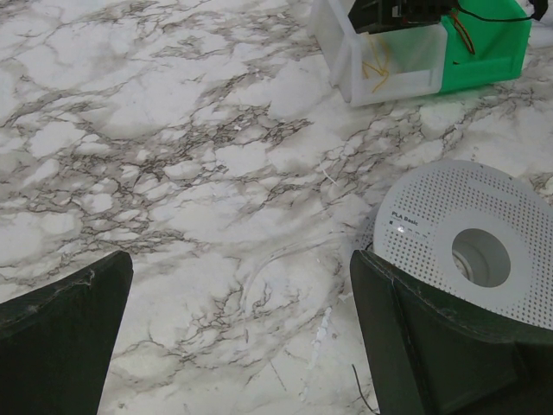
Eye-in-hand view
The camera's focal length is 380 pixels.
In the wrist camera image, which vertical direction is the perforated white spool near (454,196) from the white bin near (414,47)? Reply with down or up. Return JSON. -> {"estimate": "down"}
As pictured, are the gripper fingers to the left or the right of the white bin near (414,47)? Return JSON. -> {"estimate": "left"}
Would a 0.4 m advance of the gripper push its fingertips past the spot where they're even with the perforated white spool? Return JSON. -> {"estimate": true}
Will a move to the left bring the gripper farther from the perforated white spool? Return JSON. -> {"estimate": true}
